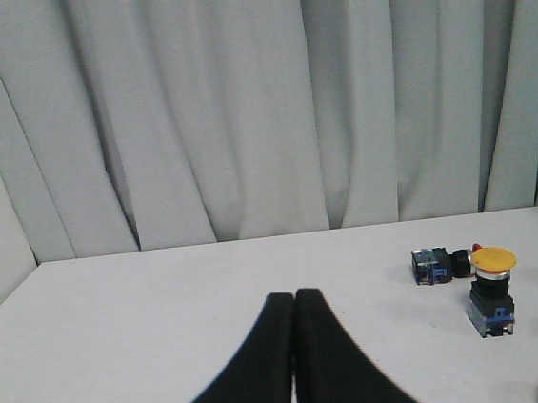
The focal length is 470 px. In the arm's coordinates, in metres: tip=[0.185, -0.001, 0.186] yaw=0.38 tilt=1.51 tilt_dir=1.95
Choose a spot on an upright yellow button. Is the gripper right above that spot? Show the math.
Upright yellow button: pixel (493, 292)
Going straight down, the gripper lands at: (303, 342)
Gap right in the picture ≈ 0.163 m
Gap up in the picture ≈ 0.249 m
Picture right, in the arm's axes = (cos(yaw), sin(yaw)) = (cos(0.38), sin(0.38)) = (0.929, 0.371)
Picture up, in the arm's axes = (-sin(yaw), cos(yaw)) = (-0.371, 0.929)
Move = gap right × picture right + gap up × picture up = 0.163 × (0.929, 0.371) + 0.249 × (-0.371, 0.929) = (0.059, 0.292) m
Goal = tip + move = (0.185, -0.001) + (0.059, 0.292) = (0.244, 0.291) m
Length of the move = √(0.059² + 0.292²) = 0.298 m
Lined up (within 0.02 m)? 0.298 ≥ 0.02, so no
